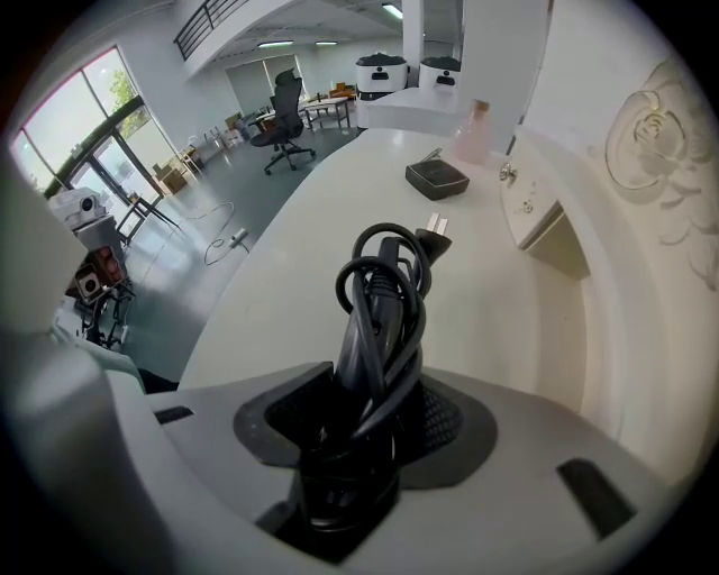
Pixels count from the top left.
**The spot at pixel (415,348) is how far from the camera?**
9.1 centimetres.

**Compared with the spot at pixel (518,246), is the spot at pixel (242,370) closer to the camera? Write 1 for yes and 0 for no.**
1

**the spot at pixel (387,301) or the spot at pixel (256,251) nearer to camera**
The spot at pixel (387,301).

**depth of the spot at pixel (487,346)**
11.7 centimetres.

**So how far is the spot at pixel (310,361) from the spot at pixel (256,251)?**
14.4 centimetres.

